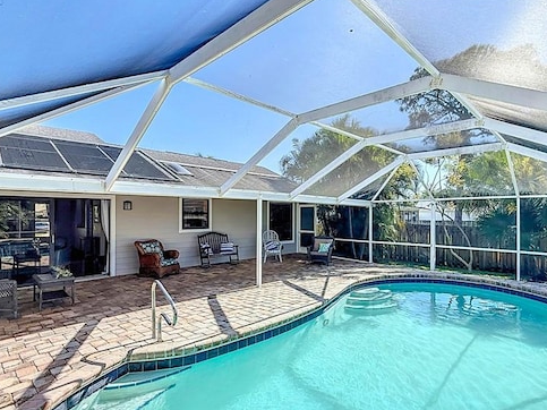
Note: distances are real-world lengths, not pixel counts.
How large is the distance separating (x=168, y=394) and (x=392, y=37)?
5228 mm

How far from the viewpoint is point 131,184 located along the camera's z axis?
7593 millimetres

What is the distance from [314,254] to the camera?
41.1 ft

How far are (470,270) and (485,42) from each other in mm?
10106

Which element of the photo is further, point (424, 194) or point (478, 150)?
point (424, 194)

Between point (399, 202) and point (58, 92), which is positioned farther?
point (399, 202)

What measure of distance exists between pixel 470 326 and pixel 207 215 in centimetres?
880

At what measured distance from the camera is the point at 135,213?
10.4m

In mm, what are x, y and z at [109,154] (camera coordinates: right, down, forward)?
(-4004, -1228, 8612)

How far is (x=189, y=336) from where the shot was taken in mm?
5383

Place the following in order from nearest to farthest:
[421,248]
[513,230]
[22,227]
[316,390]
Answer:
[316,390]
[22,227]
[513,230]
[421,248]

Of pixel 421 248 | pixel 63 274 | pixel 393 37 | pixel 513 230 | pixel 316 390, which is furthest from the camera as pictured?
pixel 421 248

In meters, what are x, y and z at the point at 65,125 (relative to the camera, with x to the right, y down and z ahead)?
(-3.58, -1.38, 6.13)

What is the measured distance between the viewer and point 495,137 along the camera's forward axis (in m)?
7.51

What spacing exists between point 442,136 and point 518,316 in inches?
182

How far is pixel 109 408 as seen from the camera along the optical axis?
4.15 m

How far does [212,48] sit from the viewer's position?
3.82 metres

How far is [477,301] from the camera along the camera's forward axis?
8567mm

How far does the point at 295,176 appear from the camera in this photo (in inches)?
379

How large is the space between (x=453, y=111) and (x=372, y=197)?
6841mm

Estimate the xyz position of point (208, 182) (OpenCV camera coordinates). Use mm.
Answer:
(-1681, -575, 9096)

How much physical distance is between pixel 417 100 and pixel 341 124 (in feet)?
5.63

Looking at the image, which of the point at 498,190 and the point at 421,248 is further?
the point at 421,248
